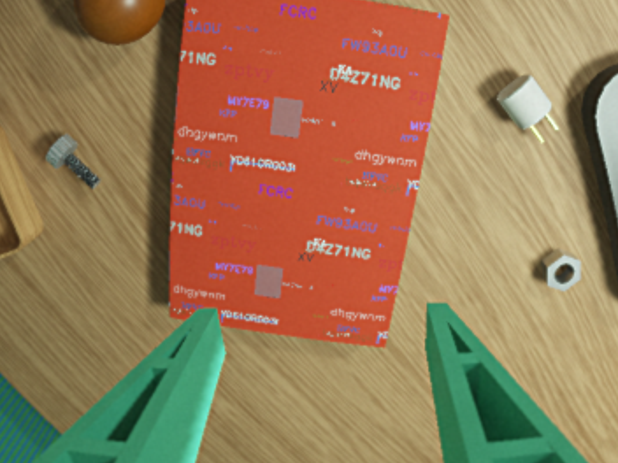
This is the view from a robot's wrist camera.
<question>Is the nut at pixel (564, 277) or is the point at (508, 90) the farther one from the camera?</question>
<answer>The nut at pixel (564, 277) sits farther back.</answer>
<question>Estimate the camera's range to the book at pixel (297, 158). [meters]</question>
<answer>I'd say 0.320 meters.</answer>
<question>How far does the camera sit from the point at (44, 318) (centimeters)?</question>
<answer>Roughly 40.9 centimeters.</answer>
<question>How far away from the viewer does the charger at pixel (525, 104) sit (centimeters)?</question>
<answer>It's about 29.7 centimeters away.</answer>
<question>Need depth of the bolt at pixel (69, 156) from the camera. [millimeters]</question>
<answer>340 millimeters or so.</answer>
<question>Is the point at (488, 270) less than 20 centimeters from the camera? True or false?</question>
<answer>False.</answer>
